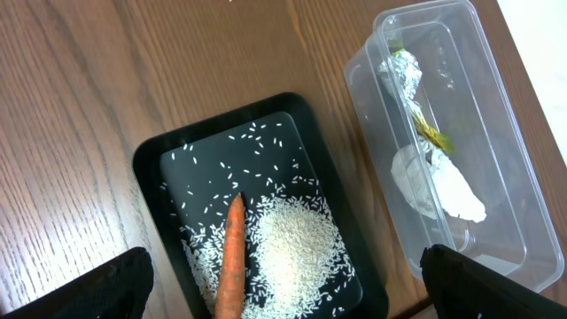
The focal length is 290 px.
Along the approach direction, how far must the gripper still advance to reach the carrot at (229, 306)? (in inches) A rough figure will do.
5 in.
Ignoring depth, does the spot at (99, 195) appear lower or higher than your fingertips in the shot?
Higher.
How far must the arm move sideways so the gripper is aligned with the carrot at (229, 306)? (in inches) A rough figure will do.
2 in left.
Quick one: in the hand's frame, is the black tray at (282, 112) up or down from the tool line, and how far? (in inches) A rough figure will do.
1 in down.
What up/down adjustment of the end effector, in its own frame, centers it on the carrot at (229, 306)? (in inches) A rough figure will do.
7 in down.
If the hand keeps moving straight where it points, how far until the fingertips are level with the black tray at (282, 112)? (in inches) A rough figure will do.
10 in.
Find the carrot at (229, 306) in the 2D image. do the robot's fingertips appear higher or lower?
Higher.
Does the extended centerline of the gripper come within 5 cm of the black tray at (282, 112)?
Yes.
